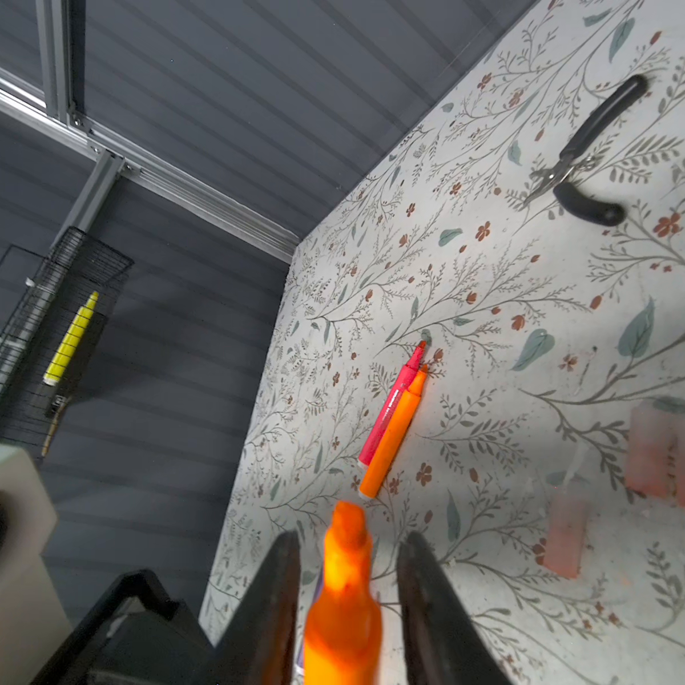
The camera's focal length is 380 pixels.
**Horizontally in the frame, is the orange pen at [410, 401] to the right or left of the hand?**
Right.

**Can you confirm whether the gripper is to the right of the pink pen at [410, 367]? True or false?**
False.

